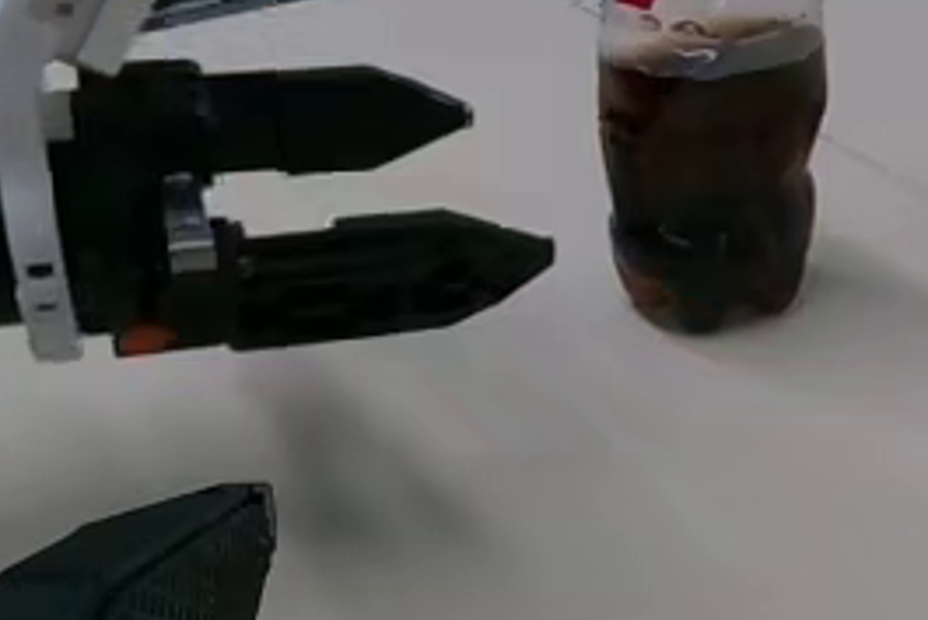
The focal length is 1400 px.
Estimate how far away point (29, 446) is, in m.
0.389
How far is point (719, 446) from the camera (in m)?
0.376
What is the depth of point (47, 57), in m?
0.269
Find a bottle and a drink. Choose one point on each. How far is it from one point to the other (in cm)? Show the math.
Bottle: pixel (709, 36), depth ≈ 36.7 cm
Drink: pixel (709, 117), depth ≈ 37.5 cm
Difference across the image ≈ 2.0 cm
Depth difference = 37.5 - 36.7 = 0.8 cm
Distance = sqrt(difference across the image^2 + depth difference^2) = sqrt(2.0^2 + 0.8^2) = 2.2 cm
